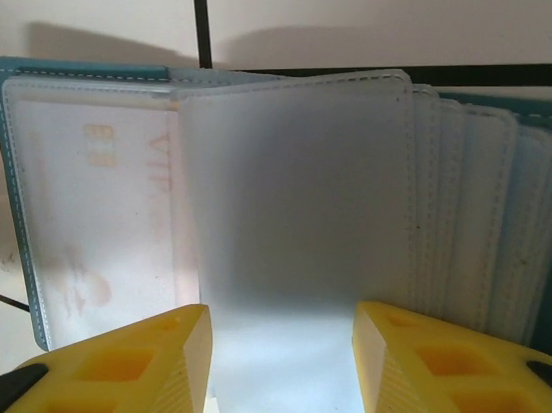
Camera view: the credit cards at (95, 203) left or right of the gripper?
left
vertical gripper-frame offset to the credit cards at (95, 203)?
up 16 millimeters
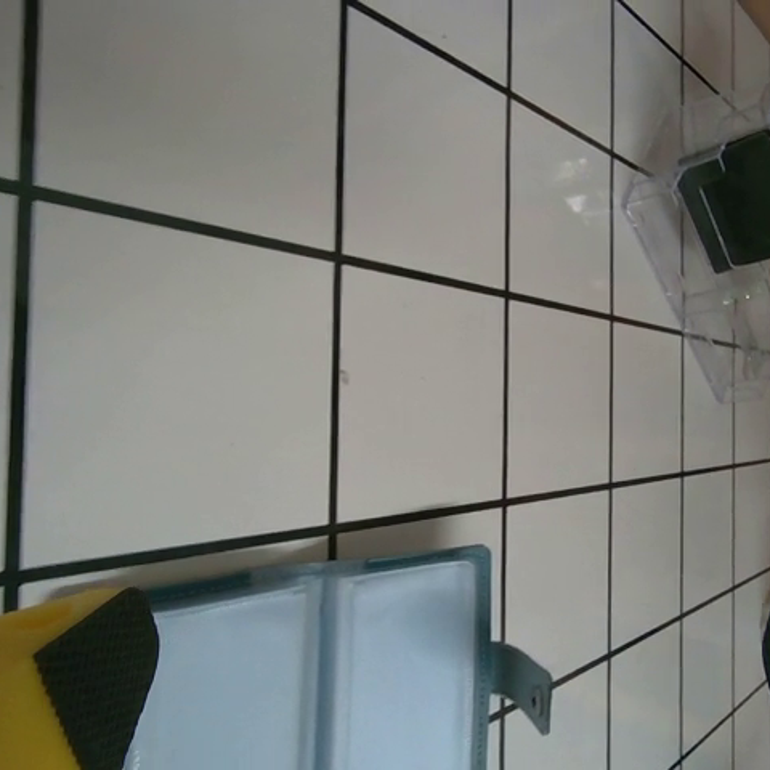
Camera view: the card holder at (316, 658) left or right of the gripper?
left
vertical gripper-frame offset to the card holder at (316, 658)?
down 102 millimeters
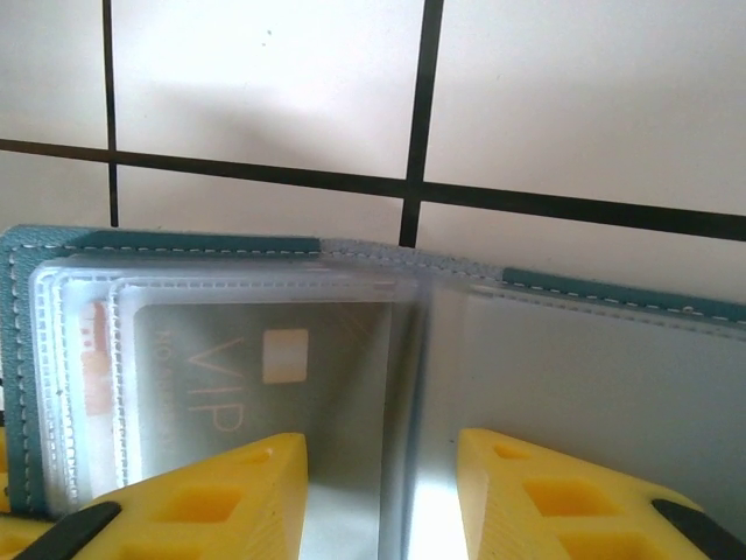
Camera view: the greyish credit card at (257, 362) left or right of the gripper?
left
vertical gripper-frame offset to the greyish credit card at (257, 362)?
up 20 millimeters
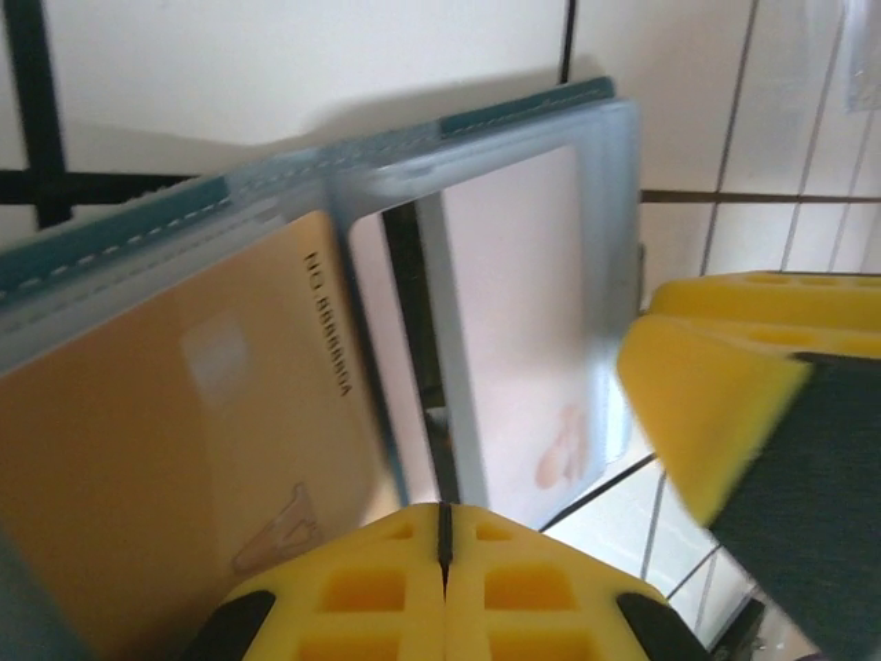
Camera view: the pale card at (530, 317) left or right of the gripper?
right
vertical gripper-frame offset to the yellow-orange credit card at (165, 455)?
up 29 millimeters
